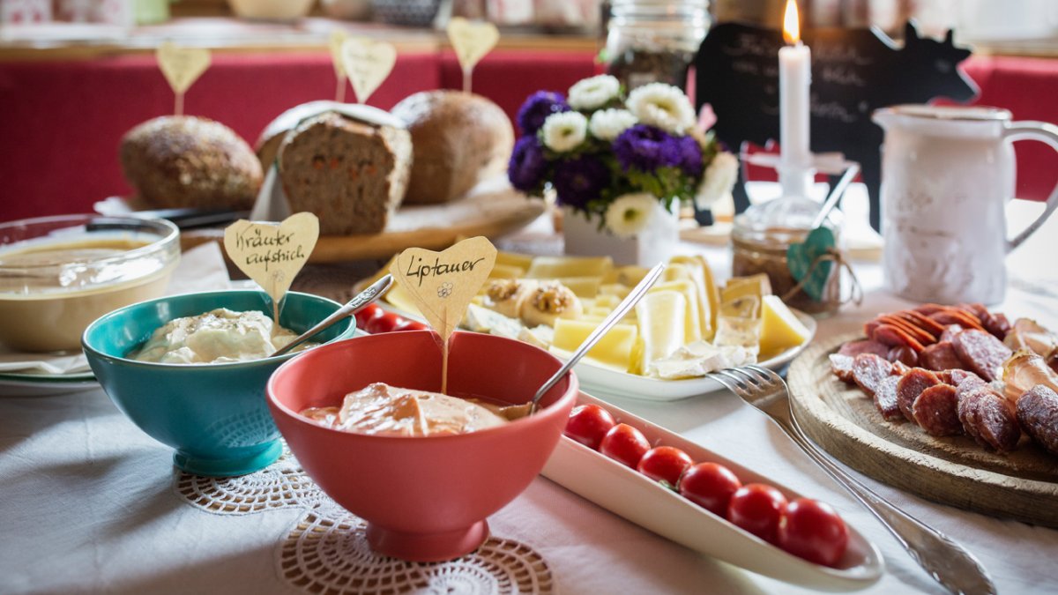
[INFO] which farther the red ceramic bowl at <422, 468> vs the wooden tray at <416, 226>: The wooden tray.
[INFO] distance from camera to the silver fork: 0.694 m.
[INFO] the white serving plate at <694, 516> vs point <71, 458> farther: Point <71, 458>.
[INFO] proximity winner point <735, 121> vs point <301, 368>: Point <301, 368>.
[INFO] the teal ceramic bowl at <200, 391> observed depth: 0.720 m.
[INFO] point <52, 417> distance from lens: 0.863 m.
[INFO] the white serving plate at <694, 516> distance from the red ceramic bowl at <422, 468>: 0.135 m.
